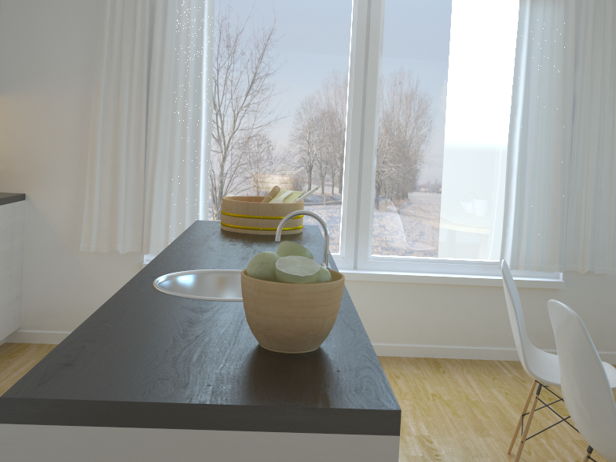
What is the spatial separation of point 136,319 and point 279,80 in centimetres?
316

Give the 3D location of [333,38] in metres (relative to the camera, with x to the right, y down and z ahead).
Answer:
(0.17, -1.25, 4.45)

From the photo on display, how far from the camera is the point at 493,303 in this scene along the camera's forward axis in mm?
4611

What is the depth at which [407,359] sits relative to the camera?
180 inches

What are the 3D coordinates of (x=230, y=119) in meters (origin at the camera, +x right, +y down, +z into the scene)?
(-0.50, -0.72, 4.49)

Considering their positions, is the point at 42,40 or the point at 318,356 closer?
the point at 318,356

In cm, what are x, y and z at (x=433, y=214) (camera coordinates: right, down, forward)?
(83, -11, 462)

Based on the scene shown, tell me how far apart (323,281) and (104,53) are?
3.37m

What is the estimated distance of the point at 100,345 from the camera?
1.34 meters

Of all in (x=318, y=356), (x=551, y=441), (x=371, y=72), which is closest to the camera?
(x=318, y=356)

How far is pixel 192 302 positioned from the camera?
172 centimetres

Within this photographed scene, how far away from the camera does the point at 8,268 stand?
4.23 metres

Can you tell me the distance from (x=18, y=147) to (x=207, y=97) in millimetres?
1227

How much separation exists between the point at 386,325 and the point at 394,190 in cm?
88

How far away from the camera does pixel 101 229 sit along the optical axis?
4.37 m

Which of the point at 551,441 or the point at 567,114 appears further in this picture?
the point at 567,114

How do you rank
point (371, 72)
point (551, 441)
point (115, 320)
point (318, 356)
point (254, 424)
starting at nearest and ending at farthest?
point (254, 424) → point (318, 356) → point (115, 320) → point (551, 441) → point (371, 72)

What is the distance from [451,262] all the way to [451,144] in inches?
30.6

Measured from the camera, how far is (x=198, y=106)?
4.31 meters

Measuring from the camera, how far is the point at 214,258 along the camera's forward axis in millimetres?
2350

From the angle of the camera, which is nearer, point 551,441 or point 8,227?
point 551,441

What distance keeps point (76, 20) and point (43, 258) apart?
152 centimetres

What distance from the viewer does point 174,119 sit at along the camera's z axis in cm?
429
